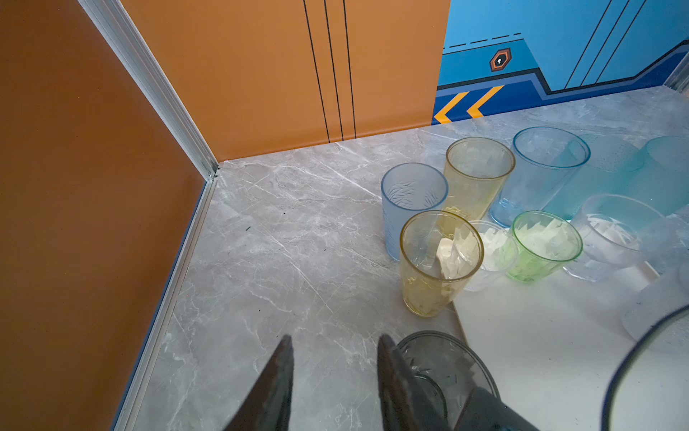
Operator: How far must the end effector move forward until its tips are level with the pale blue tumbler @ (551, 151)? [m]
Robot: 0.284 metres in the pointing direction.
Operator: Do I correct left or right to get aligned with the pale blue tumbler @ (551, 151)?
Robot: Right, I think.
